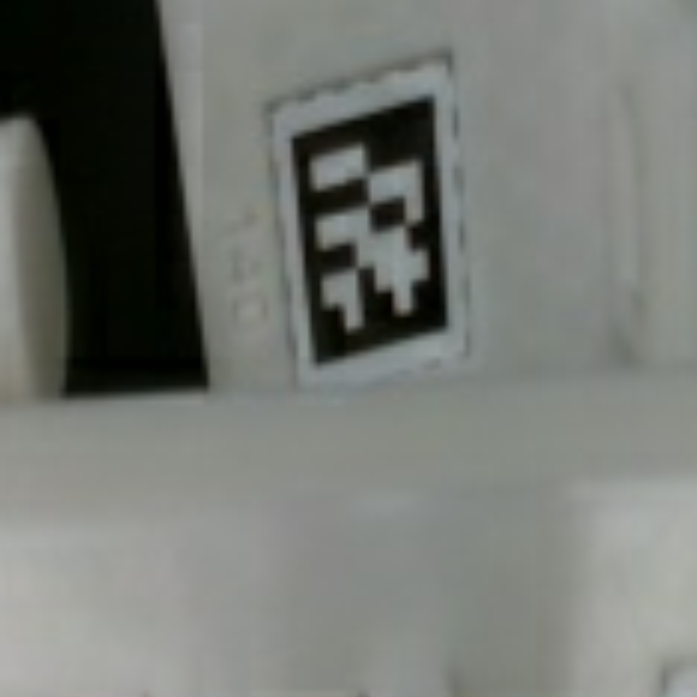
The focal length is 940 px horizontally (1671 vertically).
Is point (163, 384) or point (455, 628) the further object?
point (163, 384)

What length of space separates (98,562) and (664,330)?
0.07 metres

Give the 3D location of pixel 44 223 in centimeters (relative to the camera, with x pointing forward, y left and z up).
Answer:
(11.4, 3.7, 0.9)

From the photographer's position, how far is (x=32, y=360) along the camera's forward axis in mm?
107

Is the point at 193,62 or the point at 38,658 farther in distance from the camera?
the point at 193,62

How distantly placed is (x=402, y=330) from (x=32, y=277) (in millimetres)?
52

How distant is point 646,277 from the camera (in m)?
0.12

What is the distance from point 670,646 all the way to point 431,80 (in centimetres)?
6.3

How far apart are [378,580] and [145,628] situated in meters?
0.02

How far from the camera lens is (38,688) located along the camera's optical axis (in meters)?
0.08

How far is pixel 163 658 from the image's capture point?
77mm

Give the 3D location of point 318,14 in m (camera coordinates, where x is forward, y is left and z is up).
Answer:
(0.126, 0.004, 0.025)

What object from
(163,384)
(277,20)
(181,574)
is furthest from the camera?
(163,384)

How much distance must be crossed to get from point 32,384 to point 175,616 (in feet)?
0.13

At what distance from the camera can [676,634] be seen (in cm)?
7.8

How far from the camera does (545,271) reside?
135mm

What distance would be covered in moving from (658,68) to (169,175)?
0.07 meters

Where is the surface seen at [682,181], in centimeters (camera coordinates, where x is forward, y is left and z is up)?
(11.5, -4.1, 1.1)

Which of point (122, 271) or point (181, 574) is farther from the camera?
point (122, 271)

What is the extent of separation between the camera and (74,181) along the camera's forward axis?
0.14 meters

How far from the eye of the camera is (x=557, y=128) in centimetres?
13.1

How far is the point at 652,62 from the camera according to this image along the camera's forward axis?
11.3cm

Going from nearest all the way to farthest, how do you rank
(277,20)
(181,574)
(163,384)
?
(181,574) → (277,20) → (163,384)
